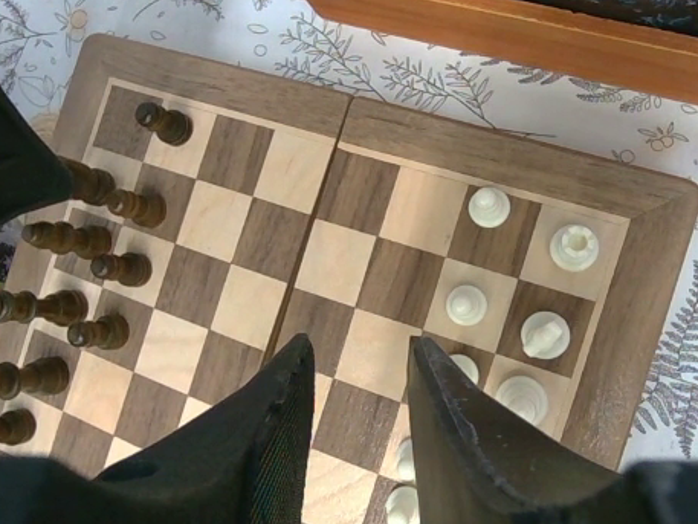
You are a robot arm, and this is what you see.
- Which one is deeper in the image, the orange box at (628, 58) or the point at (81, 95)?
= point at (81, 95)
- From the camera, how far is the point at (446, 274)? Give it in centimeters. Digits only.
= 26.3
- Range to the point at (594, 269)? Give it in centimeters. Digits only.
= 24.8
- distance from camera to the point at (109, 417)? Give it in centimeters. Digits only.
= 30.2
- What's the depth of the point at (225, 326) in this frame? Give it in centimeters. Digits only.
= 28.9
- ok so the point at (170, 31) and the point at (630, 148), which one is further away from the camera in this shot
= point at (170, 31)
- How far is the orange box at (628, 58) located from the point at (170, 31)? Give it in centimeters. Digits only.
= 22.1
